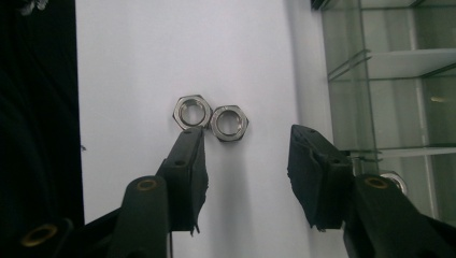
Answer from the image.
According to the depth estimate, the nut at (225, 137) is 5 inches from the camera.
